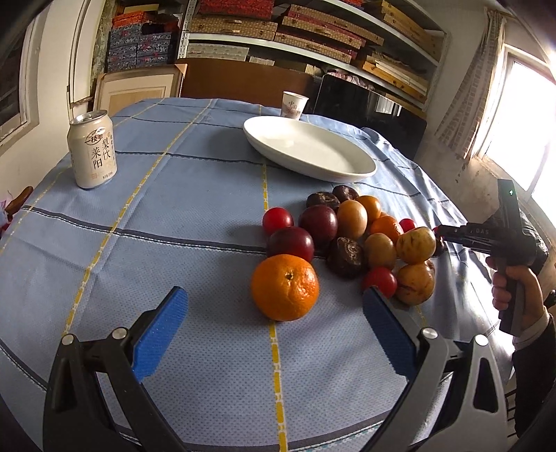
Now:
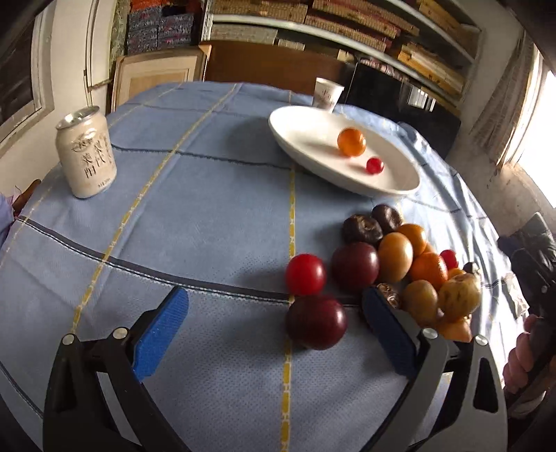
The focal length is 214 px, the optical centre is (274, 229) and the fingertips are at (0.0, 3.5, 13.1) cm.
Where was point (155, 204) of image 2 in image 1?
[153, 190]
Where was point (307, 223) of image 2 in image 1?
[278, 201]
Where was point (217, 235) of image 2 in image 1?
[206, 210]
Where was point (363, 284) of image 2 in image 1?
[326, 237]
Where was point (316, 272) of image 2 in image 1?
[285, 220]
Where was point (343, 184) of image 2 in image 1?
[307, 171]
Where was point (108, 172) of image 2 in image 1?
[112, 166]
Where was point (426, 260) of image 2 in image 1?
[382, 221]
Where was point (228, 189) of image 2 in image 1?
[212, 179]
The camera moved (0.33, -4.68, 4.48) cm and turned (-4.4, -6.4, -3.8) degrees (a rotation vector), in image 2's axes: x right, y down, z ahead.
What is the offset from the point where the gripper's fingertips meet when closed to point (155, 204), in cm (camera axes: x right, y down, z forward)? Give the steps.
Match in image 1: (153, 190)
Lens distortion: too large to triangulate
Estimated depth ≈ 18.6 cm
Right of the camera ≈ -11.7 cm
Down from the camera ≈ -2.5 cm
Offset = (right, down, depth) - fingertips = (-11.7, -2.5, 18.6) - (0.0, 3.5, 13.1) = (-11.7, -6.0, 5.5) cm
Between the fingers? no
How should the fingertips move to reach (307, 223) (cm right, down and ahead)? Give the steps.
Match in image 1: (278, 201)
Lens distortion: small
Corrected for the turn = (278, 201) rotated by (4.4, 6.4, 3.8) degrees = (305, 185)
Parallax in y = 185 - 223 = -38 px
Pixels from centre = 185 - 229 = -44 px
Depth = (focal length × move down - pixels from centre × move ahead) / parallax = (214 × (-4.68) - (-44) × 4.48) / (-38) = (-1001.52 - (-197.12)) / (-38) = -804.4 / (-38) = 21.2 cm
Right of the camera = (x - centre x) × depth / focal length = (307 - 274) × 21.2 / 214 = 3.3 cm
Down from the camera = (y - centre y) × depth / focal length = (223 - 229) × 21.2 / 214 = -0.6 cm
Offset = (right, down, depth) - fingertips = (3.3, -0.6, 21.2) - (0.0, 3.5, 13.1) = (3.3, -4.1, 8.1) cm
Between the fingers? no
